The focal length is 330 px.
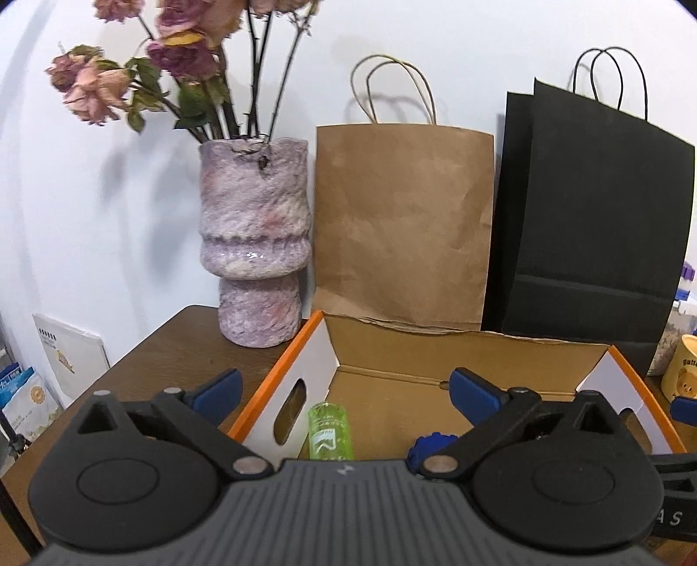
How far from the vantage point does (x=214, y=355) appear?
0.36 meters

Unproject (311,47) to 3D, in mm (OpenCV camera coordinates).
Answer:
(-47, -319, 338)

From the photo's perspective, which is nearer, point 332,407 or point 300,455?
point 300,455

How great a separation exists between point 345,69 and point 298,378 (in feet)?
1.20

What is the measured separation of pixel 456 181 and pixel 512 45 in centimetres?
22.5

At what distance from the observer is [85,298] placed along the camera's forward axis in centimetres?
58.4

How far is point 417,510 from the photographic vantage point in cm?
4.6

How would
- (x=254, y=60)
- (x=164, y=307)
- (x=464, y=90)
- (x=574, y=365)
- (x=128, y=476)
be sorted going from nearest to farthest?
(x=128, y=476) → (x=254, y=60) → (x=574, y=365) → (x=464, y=90) → (x=164, y=307)

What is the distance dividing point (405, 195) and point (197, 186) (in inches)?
12.34

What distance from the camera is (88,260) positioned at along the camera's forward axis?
21.26 inches

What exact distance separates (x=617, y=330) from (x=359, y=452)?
0.33 m

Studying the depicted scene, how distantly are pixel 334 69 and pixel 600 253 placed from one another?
38.4cm

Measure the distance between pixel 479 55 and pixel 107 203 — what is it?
661 mm

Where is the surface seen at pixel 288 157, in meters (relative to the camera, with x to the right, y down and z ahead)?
(-0.060, -0.136, 0.309)

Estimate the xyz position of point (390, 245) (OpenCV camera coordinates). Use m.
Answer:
(0.047, -0.049, 0.353)

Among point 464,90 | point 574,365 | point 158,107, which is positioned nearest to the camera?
point 158,107

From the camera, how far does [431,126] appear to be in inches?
12.18

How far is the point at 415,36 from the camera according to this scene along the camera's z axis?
31.1 centimetres

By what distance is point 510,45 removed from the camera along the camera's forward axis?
28.9cm

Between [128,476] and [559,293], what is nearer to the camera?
[128,476]

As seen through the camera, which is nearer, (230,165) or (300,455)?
(300,455)

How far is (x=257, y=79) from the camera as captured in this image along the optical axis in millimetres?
244

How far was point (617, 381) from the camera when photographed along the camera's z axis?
23.4cm
